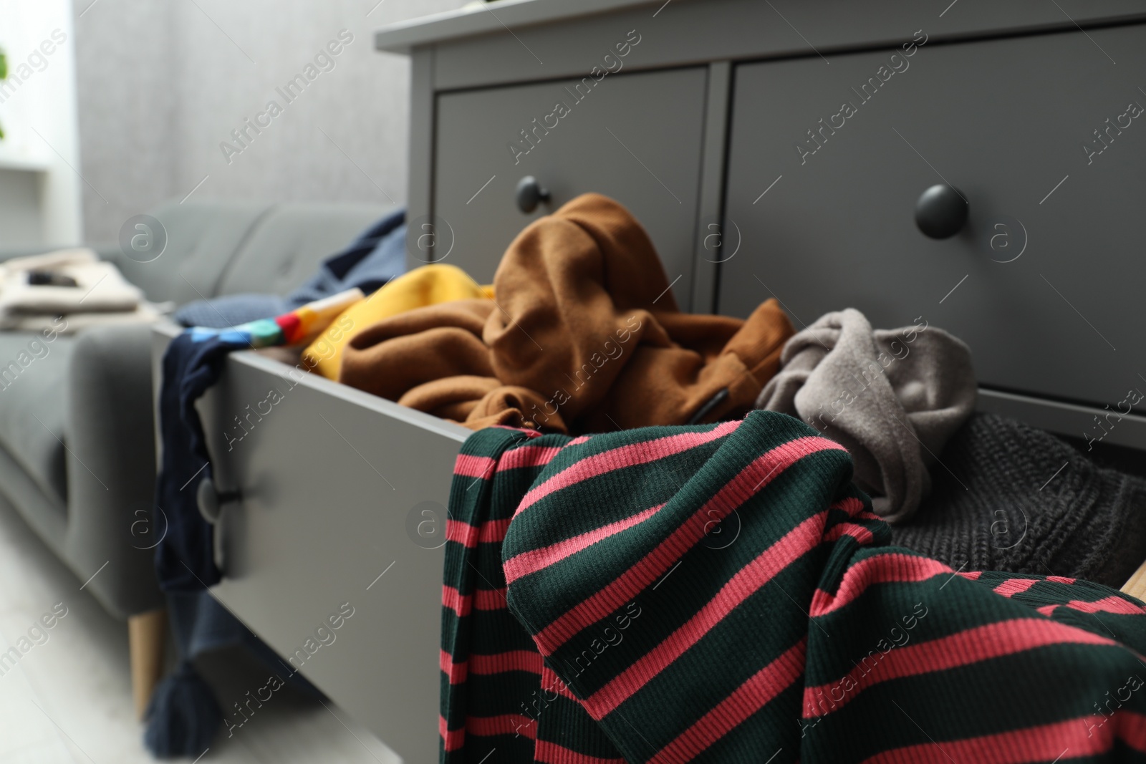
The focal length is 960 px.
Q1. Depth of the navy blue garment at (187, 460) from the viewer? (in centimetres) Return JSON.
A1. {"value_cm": 95.1}

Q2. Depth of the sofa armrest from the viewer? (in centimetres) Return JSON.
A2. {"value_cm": 119.4}

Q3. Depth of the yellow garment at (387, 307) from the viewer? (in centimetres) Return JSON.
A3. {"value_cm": 93.7}

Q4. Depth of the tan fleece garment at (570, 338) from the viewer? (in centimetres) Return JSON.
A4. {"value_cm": 77.1}

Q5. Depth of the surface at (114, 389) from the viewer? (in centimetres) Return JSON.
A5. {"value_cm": 116.6}

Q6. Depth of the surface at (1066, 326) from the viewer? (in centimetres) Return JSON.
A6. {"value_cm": 73.1}

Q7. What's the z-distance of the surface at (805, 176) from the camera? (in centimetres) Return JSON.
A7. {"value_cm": 82.3}

